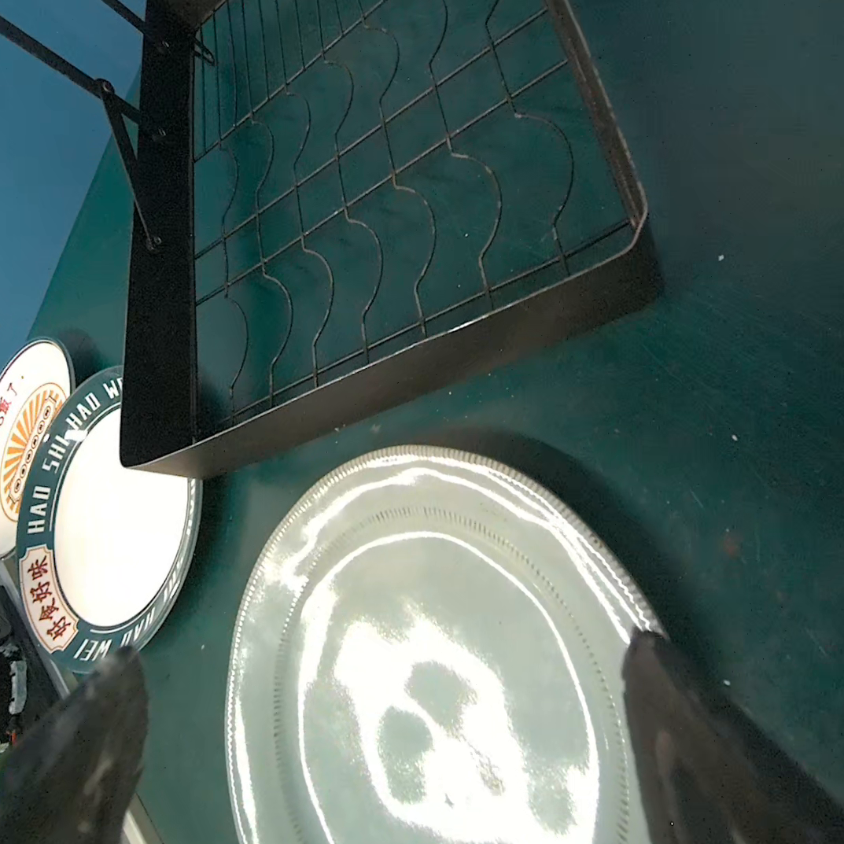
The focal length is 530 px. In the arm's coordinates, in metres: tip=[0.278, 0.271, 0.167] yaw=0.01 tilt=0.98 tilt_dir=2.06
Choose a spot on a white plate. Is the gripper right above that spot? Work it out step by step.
White plate: at (425, 725)
Going straight down, the gripper lands at: (574, 618)
Gap right in the picture ≈ -0.074 m
Gap up in the picture ≈ -0.044 m
Picture right, in the arm's axes = (cos(yaw), sin(yaw)) = (cos(0.01), sin(0.01)) = (1.000, 0.010)
Picture up, in the arm's axes = (-sin(yaw), cos(yaw)) = (-0.010, 1.000)
Move = gap right * picture right + gap up * picture up = -0.074 * (1.000, 0.010) + (-0.044) * (-0.010, 1.000) = (-0.074, -0.045) m
Goal = tip + move = (0.278, 0.271) + (-0.074, -0.045) = (0.204, 0.226) m
Distance to move = sqrt((-0.074)^2 + (-0.045)^2) = 0.087 m
Lined up (within 0.02 m)? 0.087 >= 0.02, so no
